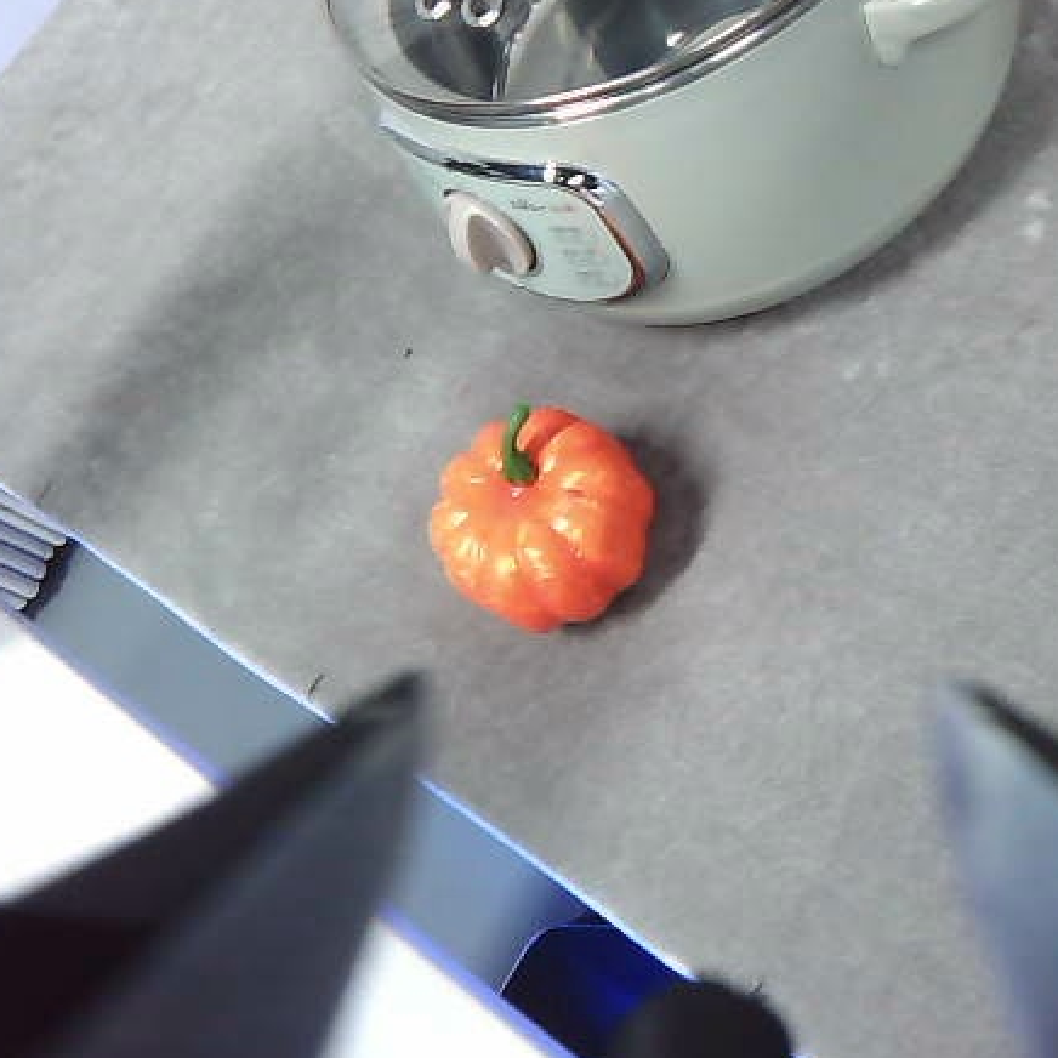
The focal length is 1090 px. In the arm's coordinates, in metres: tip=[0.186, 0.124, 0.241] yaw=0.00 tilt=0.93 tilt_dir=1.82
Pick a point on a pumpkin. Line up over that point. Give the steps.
Pumpkin: at (539, 518)
Spot straight below the gripper: (924, 948)
Offset right in the picture ≈ -0.112 m
Offset up in the picture ≈ 0.136 m
Picture right, in the arm's axes = (cos(yaw), sin(yaw)) = (cos(0.00), sin(0.00)) = (1.000, 0.000)
Picture up, in the arm's axes = (-sin(yaw), cos(yaw)) = (0.000, 1.000)
Move = offset right × picture right + offset up × picture up = -0.112 × (1.000, 0.000) + 0.136 × (0.000, 1.000) = (-0.112, 0.136) m
New position = tip + move = (0.186, 0.124) + (-0.112, 0.136) = (0.074, 0.260) m
Distance to move = √((-0.112)² + 0.136²) = 0.176 m
Lined up already (within 0.02 m)? 0.176 ≥ 0.02, so no
